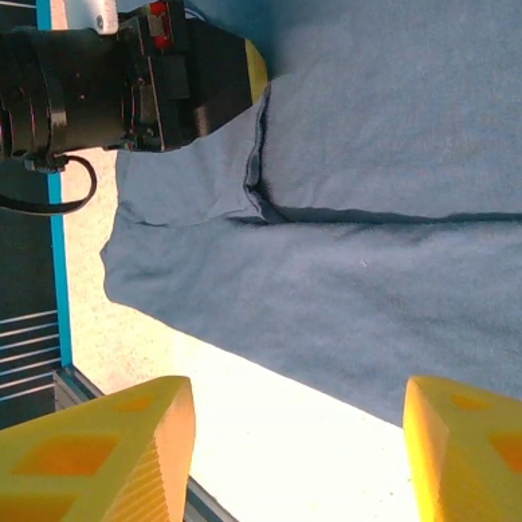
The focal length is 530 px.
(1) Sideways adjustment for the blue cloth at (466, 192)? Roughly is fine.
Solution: Right by 0.07 meters.
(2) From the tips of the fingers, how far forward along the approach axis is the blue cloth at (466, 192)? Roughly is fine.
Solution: Roughly 0.14 meters.
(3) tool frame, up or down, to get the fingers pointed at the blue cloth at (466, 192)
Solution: Down.
